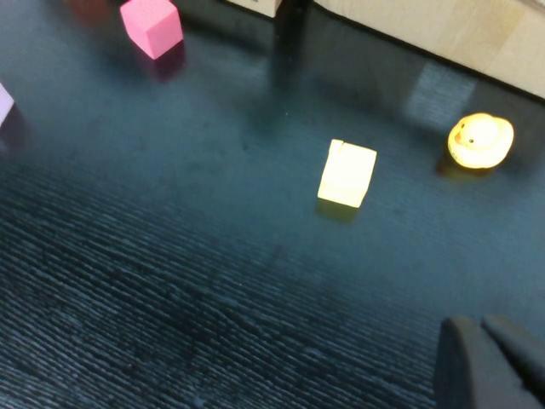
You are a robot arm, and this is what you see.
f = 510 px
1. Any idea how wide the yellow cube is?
35 mm.
